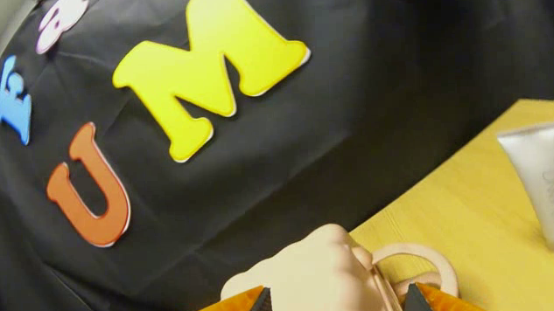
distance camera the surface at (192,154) 547 mm
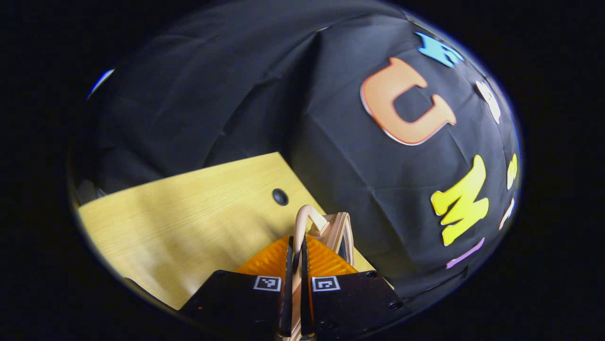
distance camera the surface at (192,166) 568 mm
